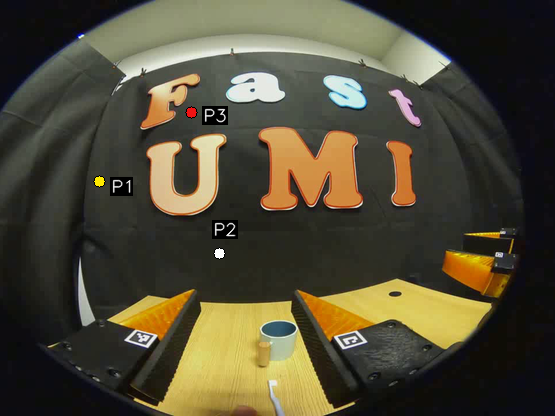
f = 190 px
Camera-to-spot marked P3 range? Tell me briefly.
60.0cm.
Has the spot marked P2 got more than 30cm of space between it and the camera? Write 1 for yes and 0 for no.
1
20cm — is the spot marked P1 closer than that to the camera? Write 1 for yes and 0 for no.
0
